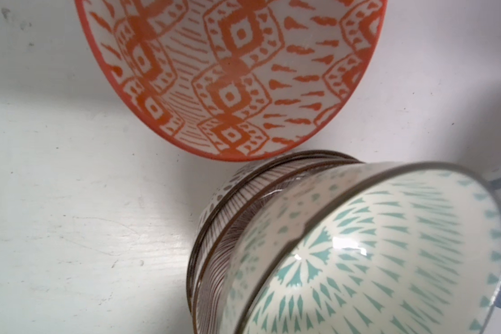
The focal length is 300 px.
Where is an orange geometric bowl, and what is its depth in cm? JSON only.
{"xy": [232, 17], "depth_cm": 15.2}
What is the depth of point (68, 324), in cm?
18.8
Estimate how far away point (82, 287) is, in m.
0.183
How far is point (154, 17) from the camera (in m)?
0.136
